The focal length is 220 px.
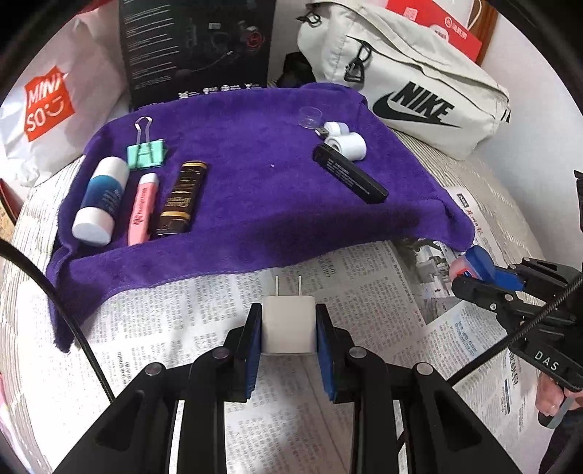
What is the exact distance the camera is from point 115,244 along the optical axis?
0.14m

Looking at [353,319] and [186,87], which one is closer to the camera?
[353,319]

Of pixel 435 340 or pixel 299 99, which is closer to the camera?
pixel 435 340

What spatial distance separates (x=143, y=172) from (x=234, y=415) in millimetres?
218

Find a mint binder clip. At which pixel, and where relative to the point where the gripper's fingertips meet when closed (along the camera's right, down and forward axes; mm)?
(146, 153), offset (-138, -132, 41)

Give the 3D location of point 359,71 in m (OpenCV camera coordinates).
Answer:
(0.093, -0.234, 0.206)

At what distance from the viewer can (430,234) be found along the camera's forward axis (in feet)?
0.57

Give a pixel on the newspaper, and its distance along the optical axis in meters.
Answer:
(204, 328), 0.126 meters

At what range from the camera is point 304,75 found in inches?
11.84

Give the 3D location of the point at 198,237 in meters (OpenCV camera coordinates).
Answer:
(-0.048, -0.008, 0.114)

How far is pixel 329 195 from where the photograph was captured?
18.2 cm

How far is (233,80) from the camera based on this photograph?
9.71 inches

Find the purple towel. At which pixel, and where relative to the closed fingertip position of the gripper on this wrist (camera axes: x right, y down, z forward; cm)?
(255, 204), offset (-2.5, -7.2, 3.8)

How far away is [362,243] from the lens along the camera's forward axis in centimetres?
16.5

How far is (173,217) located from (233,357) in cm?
11.2

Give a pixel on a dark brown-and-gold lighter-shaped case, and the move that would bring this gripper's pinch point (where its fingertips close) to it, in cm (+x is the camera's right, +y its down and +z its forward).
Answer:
(182,199), offset (-7.9, -7.5, 2.1)

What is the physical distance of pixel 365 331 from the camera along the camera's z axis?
136 mm

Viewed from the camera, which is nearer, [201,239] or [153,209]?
[201,239]

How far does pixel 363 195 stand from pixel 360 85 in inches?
7.22

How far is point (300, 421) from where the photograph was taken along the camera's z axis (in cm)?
10.4

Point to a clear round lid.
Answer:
(312, 117)

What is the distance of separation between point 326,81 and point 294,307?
31.3 centimetres

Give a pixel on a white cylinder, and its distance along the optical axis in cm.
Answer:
(346,144), 18.4 cm
